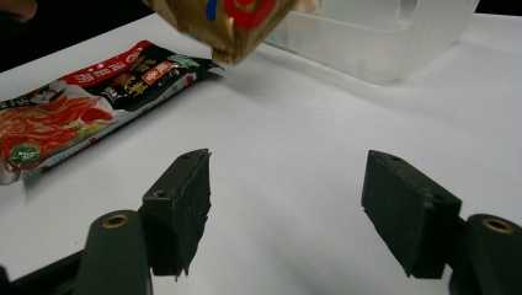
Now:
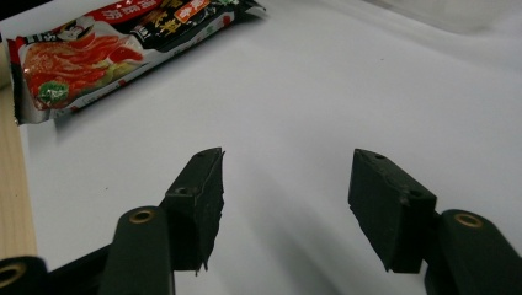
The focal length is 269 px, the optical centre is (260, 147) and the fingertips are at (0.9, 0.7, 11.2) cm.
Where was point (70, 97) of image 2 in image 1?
[41, 158]
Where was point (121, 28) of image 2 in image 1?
[92, 90]
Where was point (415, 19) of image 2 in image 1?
[346, 73]
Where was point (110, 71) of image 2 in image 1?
[81, 132]
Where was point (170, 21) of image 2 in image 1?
[138, 83]
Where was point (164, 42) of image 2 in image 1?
[132, 102]
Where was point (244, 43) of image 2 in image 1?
[206, 99]
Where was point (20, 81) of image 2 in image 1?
out of view
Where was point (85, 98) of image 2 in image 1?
[56, 157]
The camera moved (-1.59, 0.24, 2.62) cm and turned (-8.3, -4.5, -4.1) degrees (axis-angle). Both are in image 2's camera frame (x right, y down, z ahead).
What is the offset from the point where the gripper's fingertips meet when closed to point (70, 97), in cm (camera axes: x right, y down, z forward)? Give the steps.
In image 1: (41, 158)
Lens distortion: small
Corrected for the turn = (41, 158) rotated by (8.3, 4.5, 4.1) degrees = (74, 105)
Disparity in y = 105 − 97 = 8 px, too small to triangulate
Depth ≈ 21.3 cm
Right of the camera ≈ -15.3 cm
Down from the camera ≈ -4.0 cm
From the fingertips = (right, down, depth) − fingertips = (-15.3, -4.0, 21.3) − (0.9, 0.7, 11.2) = (-16.2, -4.7, 10.1) cm
Between the fingers? no
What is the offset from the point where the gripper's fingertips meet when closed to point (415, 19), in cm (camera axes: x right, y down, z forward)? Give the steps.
In image 1: (346, 73)
Lens distortion: small
Corrected for the turn = (346, 73) rotated by (8.3, 4.5, 4.1) degrees = (382, 34)
Disparity in x = 382 − 415 = -33 px
Pixels from centre = 382 − 260 = 122 px
Depth = (focal length × move right − pixels from centre × move ahead) / disparity = (269 × (-1.59) − 122 × 2.62) / (-33) = (-427.71 − 319.64) / (-33) = -747.35 / (-33) = 22.6 cm
Right of the camera ≈ 13.1 cm
Down from the camera ≈ -11.0 cm
From the fingertips = (right, down, depth) − fingertips = (13.1, -11.0, 22.6) − (0.9, 0.7, 11.2) = (12.2, -11.7, 11.4) cm
Between the fingers? no
